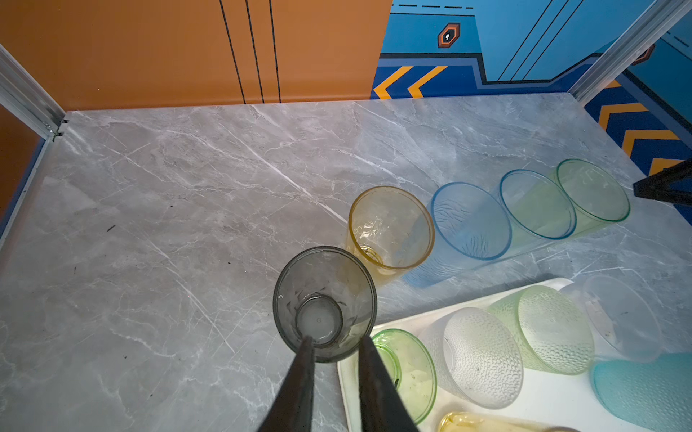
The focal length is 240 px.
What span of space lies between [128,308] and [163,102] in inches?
14.50

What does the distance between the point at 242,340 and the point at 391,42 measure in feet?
1.748

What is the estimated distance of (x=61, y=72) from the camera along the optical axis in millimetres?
402

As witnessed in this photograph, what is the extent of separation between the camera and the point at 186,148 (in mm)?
419

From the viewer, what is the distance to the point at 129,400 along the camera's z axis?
10.21 inches

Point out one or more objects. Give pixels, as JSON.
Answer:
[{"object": "smoky grey glass", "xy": [322, 284]}]

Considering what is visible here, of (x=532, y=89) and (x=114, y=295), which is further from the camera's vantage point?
(x=532, y=89)

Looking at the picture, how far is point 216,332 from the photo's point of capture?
0.297 m

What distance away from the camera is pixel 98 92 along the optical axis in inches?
17.26

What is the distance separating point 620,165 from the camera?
52.3 cm

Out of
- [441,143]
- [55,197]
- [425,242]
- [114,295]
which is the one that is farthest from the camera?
[441,143]

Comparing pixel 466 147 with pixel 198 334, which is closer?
pixel 198 334

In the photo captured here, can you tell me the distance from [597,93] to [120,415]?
1093 millimetres

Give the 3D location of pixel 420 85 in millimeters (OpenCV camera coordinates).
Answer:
(193, -272, 563)

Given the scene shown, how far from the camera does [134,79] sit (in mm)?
433

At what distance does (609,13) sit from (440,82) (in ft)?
1.158

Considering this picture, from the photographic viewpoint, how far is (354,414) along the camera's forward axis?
269mm

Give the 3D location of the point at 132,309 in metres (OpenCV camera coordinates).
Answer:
(-0.252, 0.113, 0.299)
